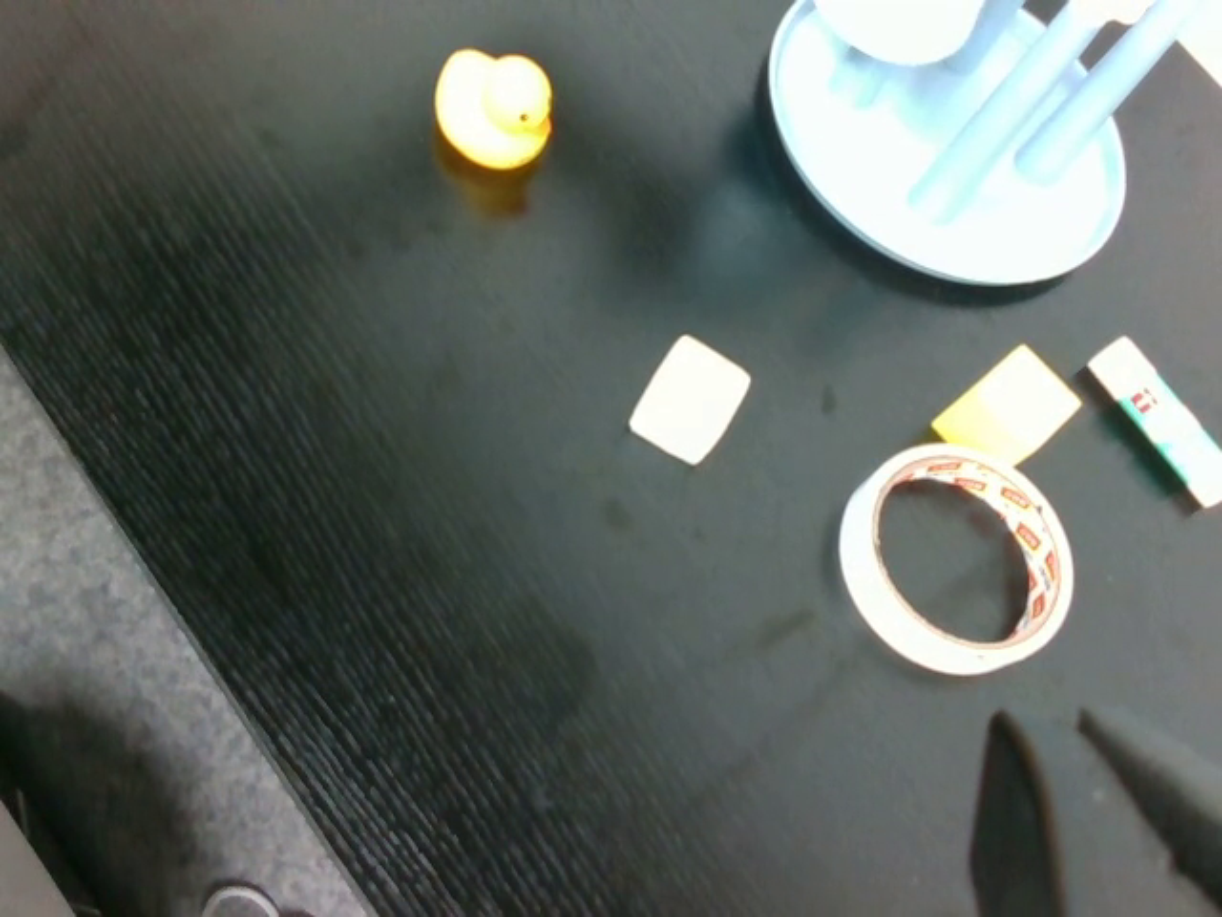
(1) Planning a pinch grasp: is the tape roll narrower than the 6 cm finger gap? (yes/no)
Solution: no
(2) Compute the depth of the tape roll in camera coordinates. Report lengths in cm. Roughly is fine. Tell me briefly.
Solution: The range from the camera to the tape roll is 49 cm.
